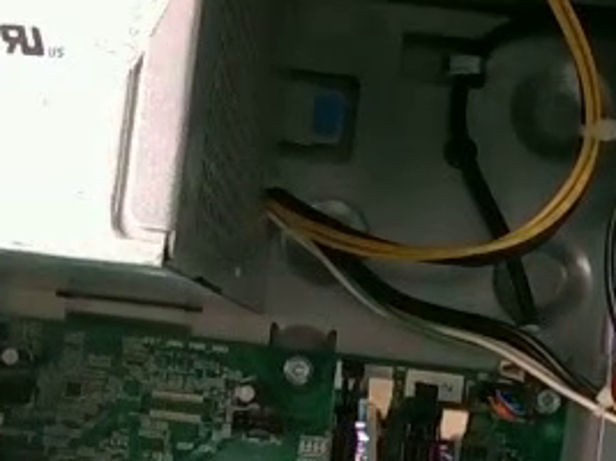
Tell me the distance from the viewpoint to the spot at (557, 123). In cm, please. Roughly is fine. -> about 28 cm
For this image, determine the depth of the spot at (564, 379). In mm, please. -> about 251 mm
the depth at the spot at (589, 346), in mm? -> about 270 mm
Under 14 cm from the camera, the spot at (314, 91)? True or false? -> false
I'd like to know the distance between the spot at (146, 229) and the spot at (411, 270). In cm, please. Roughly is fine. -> about 15 cm
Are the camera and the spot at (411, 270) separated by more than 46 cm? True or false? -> false
